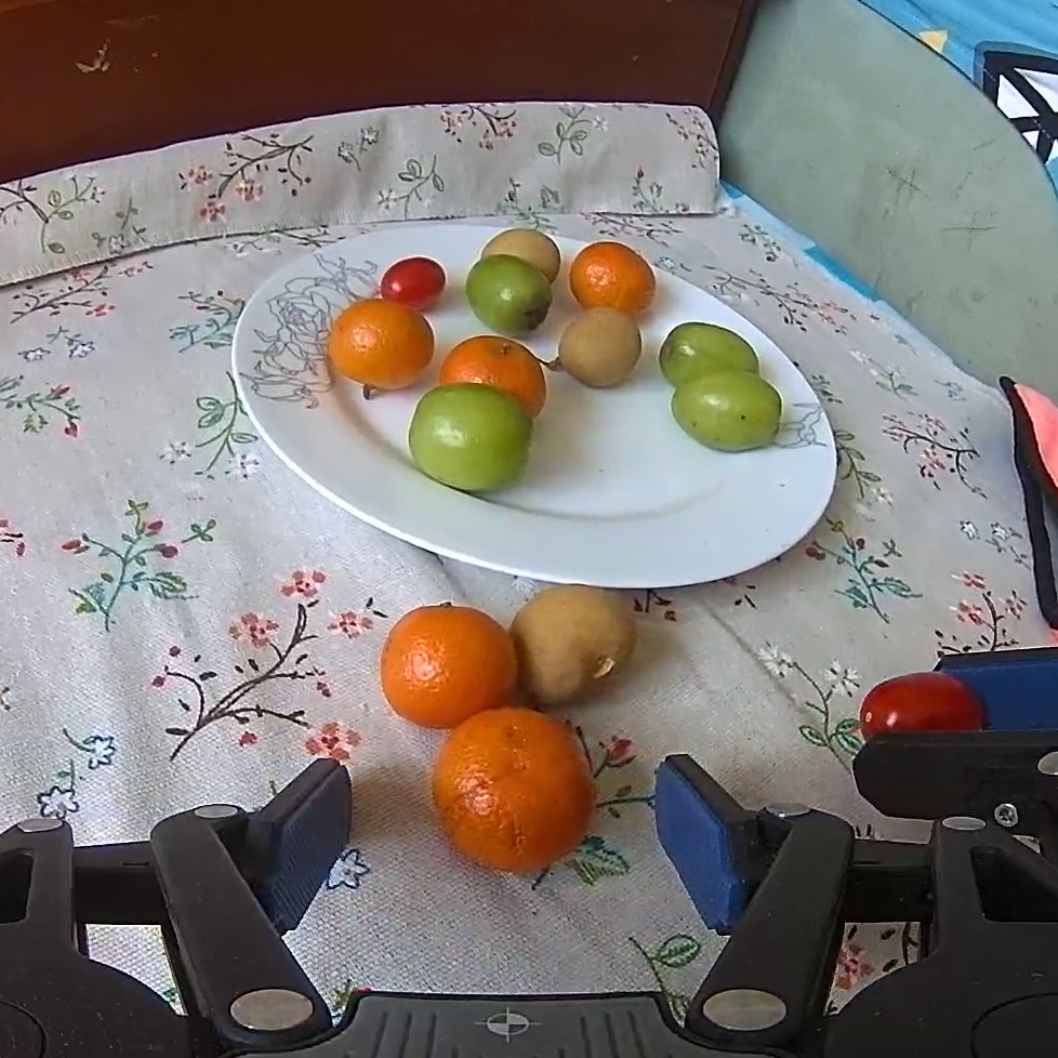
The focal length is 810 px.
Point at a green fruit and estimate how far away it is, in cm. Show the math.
Pixel: (470, 435)
Endpoints: (410, 425), (527, 448)
Size in the image = √((527 − 410)² + (448 − 425)²) = 119 px
Actual size ≈ 3.2 cm
Depth = focal length × actual size ÷ size in the image = 810 × 3.2 ÷ 119 = 21.8 cm
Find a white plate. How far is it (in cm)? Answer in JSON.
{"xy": [615, 503], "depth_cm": 23.2}
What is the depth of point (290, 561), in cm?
20.4
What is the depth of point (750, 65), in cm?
42.9
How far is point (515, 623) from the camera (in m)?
0.18
